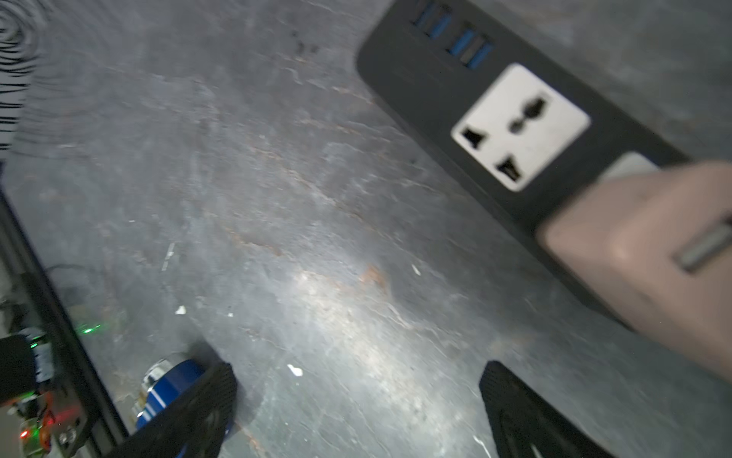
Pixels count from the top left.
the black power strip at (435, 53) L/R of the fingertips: Right.
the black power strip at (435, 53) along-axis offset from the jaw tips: 0.067 meters.
